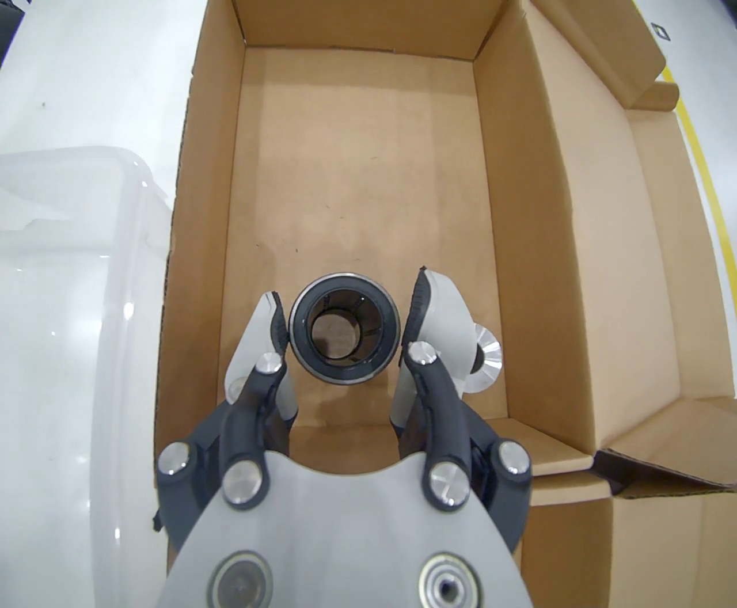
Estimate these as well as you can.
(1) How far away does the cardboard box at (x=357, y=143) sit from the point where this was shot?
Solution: roughly 21.7 cm
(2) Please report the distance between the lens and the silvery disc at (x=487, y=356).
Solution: roughly 14.8 cm
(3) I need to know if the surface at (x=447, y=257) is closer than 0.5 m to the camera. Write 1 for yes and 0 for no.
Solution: 1
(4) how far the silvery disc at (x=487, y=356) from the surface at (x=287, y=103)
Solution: roughly 23.9 cm
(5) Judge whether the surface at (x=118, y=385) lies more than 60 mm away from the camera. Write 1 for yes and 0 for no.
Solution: 1
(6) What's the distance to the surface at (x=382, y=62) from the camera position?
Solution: roughly 23.0 cm
